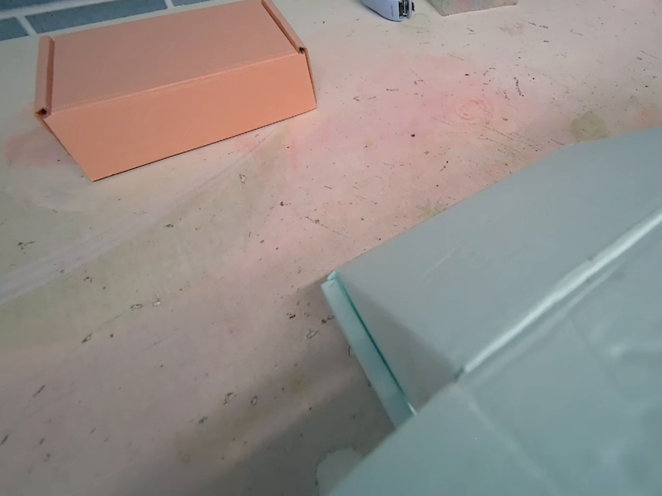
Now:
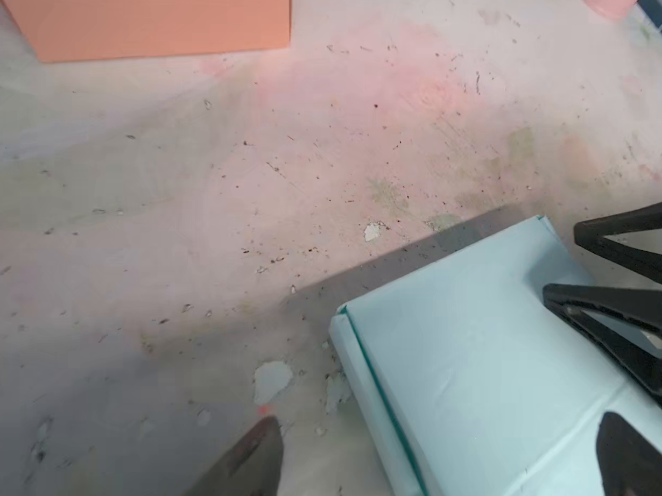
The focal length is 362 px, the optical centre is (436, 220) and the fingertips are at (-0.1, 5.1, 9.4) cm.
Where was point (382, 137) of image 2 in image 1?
[426, 163]
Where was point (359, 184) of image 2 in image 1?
[410, 214]
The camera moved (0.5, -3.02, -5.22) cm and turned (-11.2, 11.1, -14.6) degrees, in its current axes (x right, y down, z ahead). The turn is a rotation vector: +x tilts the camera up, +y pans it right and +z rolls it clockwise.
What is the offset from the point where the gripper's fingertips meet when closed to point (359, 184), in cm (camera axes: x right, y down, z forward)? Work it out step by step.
Match in image 1: (410, 214)
Lens distortion: small
Corrected for the turn = (410, 214) rotated by (11.2, -11.1, 14.6) degrees = (348, 125)
Disparity in y = 125 - 184 = -59 px
Pixels from centre = 125 - 220 = -95 px
Depth = (focal length * move down - pixels from centre * move ahead) / disparity = (362 * (-3.02) - (-95) * (-5.22)) / (-59) = (-1093.24 - 495.9) / (-59) = -1589.14 / (-59) = 26.9 cm
Right of the camera = (x - centre x) * depth / focal length = (359 - 436) * 26.9 / 362 = -5.7 cm
Down from the camera = (y - centre y) * depth / focal length = (184 - 220) * 26.9 / 362 = -2.7 cm
Offset = (right, down, depth) - fingertips = (-5.7, -2.7, 26.9) - (-0.1, 5.1, 9.4) = (-5.6, -7.8, 17.5) cm
If I closed now, would that point be between the fingertips? no
